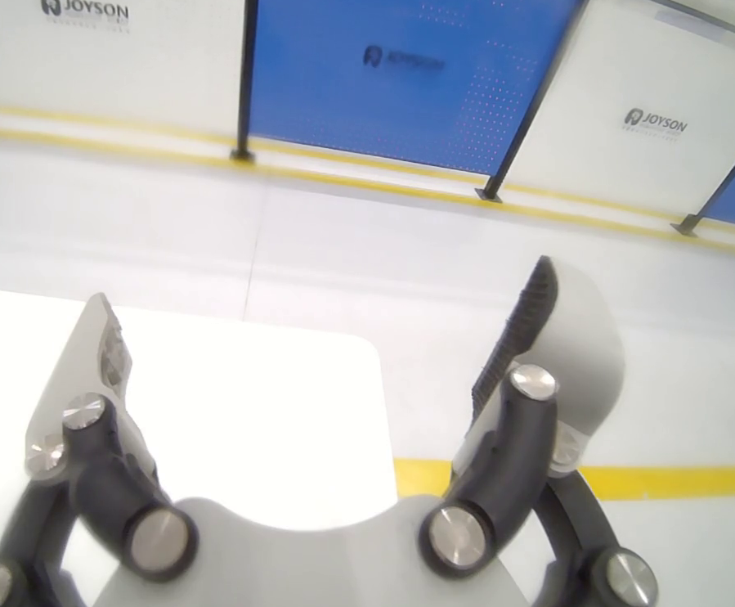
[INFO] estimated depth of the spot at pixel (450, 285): 167 centimeters
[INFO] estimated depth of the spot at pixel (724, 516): 126 centimeters
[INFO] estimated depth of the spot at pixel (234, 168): 186 centimeters
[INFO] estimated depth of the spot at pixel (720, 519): 125 centimeters
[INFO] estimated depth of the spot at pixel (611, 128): 220 centimeters
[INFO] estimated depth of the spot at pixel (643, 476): 127 centimeters
